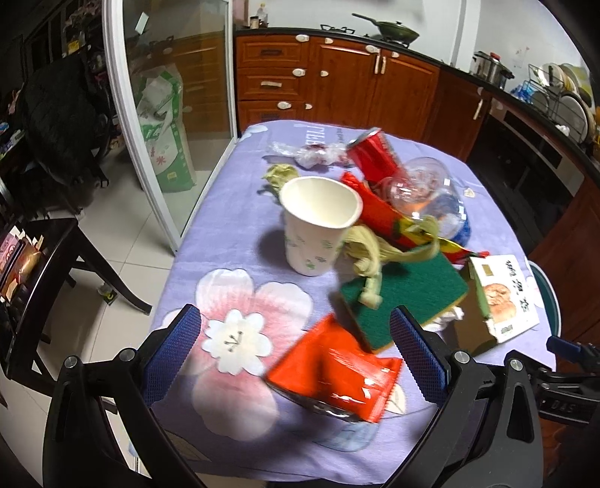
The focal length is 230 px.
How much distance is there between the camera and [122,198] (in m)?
1.038

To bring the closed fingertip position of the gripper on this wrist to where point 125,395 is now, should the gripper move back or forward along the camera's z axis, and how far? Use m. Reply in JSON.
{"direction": "back", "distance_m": 0.087}

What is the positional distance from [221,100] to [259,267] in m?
1.350

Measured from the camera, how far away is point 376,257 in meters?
0.194

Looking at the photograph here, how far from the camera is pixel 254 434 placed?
139 millimetres

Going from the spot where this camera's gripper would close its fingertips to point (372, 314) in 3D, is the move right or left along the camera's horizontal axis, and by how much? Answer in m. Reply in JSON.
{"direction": "right", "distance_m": 0.068}

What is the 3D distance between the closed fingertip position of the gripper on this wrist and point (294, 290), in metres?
0.100

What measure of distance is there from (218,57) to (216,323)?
54.58 inches

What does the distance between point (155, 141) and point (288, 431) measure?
1.109 m

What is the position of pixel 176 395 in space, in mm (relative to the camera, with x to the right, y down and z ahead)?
(-103, 134, 152)

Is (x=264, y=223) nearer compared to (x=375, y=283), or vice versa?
(x=375, y=283)

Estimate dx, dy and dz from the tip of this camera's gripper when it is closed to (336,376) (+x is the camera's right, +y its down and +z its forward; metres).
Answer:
(0.034, 0.070, 0.028)

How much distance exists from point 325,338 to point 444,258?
0.142 m

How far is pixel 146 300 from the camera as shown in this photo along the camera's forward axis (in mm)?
695

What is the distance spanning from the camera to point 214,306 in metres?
0.212

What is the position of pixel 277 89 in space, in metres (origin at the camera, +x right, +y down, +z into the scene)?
(-0.094, -0.913, 1.148)

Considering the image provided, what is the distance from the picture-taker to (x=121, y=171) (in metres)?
1.219

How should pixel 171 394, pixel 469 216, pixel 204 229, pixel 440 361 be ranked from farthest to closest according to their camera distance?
pixel 469 216
pixel 204 229
pixel 171 394
pixel 440 361

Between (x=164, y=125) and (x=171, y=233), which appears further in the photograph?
(x=164, y=125)

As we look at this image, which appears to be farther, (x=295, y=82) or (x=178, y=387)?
(x=295, y=82)

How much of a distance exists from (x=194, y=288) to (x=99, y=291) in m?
0.819

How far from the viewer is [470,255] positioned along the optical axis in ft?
0.626

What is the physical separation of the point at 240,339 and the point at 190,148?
3.724 ft

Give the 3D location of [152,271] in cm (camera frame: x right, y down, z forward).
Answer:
(-54.7, 10.6, 77.2)

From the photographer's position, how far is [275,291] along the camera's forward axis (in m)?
0.228

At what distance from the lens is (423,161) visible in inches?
7.46

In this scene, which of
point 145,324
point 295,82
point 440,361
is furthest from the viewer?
point 295,82
